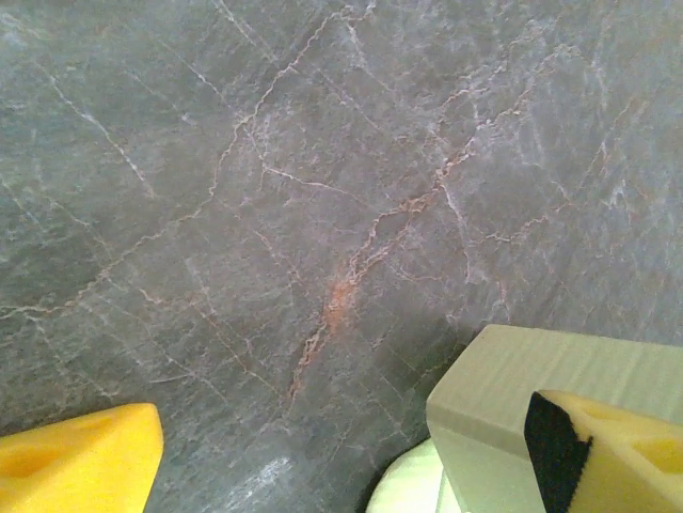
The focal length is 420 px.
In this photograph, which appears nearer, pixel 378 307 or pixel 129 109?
pixel 129 109

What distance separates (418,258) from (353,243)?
0.030 metres

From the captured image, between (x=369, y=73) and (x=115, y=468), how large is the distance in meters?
0.125

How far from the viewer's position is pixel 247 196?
0.110 meters

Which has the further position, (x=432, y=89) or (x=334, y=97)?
(x=432, y=89)

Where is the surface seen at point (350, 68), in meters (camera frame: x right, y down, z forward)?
(0.004, -0.058, 0.130)

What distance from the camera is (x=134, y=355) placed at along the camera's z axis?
0.094 m

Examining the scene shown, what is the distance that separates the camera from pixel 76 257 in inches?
3.46

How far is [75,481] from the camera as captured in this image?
0.066 metres

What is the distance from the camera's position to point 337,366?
0.127 m

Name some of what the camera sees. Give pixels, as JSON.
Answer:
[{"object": "box", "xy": [524, 390]}]

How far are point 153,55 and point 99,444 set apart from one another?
0.083 meters

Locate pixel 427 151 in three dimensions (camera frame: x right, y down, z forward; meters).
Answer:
(0.033, -0.038, 0.150)

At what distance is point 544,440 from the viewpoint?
3.36 inches

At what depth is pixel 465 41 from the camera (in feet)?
0.534

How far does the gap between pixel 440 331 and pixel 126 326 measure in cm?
10.5

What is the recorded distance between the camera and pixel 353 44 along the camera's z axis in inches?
5.15

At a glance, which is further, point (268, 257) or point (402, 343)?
point (402, 343)
